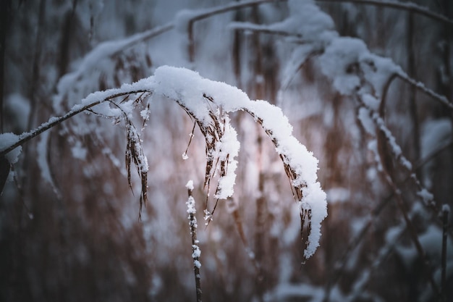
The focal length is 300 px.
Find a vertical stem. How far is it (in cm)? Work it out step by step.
Location: (444, 252)
Opposite edges: (443, 300), (445, 205)
Size in the image = sqrt((445 - 443)^2 + (300 - 205)^2) = 95 px
Actual size ≈ 10.0 cm
Distance = focal length * actual size / size in the image = 300 * 10.0 / 95 = 31.6 cm
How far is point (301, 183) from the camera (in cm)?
21.2
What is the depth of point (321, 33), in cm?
37.5
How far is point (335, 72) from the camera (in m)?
0.376
